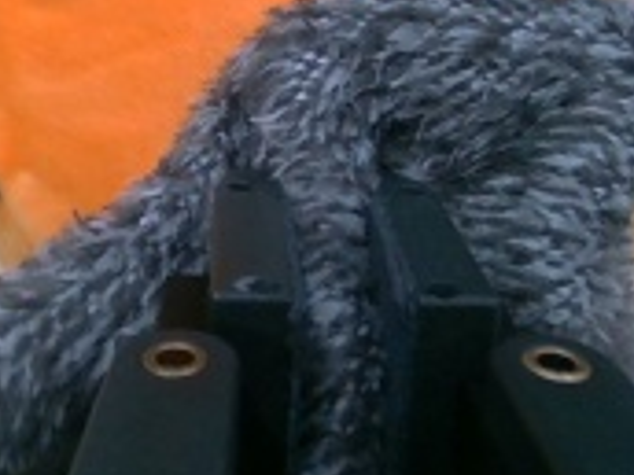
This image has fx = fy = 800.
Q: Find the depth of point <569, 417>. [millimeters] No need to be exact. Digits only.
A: 64
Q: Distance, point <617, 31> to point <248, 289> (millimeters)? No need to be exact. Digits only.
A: 74
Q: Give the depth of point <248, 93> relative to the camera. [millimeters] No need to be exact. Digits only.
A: 108
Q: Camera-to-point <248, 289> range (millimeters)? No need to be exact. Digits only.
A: 75
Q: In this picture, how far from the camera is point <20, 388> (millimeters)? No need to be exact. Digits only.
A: 82
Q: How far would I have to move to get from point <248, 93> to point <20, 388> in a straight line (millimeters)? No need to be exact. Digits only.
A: 49
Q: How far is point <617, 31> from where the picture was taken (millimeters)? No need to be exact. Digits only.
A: 117
